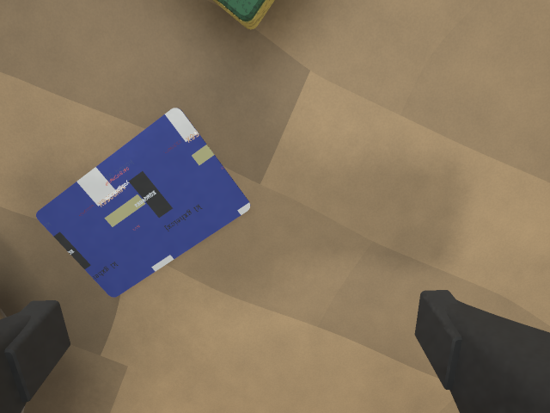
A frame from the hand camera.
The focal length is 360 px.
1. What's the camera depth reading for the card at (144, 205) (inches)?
About 6.4 inches.
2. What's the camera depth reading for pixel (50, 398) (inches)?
About 7.9 inches.
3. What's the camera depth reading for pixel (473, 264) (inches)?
About 6.7 inches.
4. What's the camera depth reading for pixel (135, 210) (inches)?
About 6.5 inches.
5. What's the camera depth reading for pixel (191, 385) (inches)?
About 7.7 inches.
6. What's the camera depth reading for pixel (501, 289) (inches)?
About 6.8 inches.
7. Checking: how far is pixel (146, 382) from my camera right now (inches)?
About 7.7 inches.
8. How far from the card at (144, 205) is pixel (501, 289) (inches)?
About 6.8 inches.
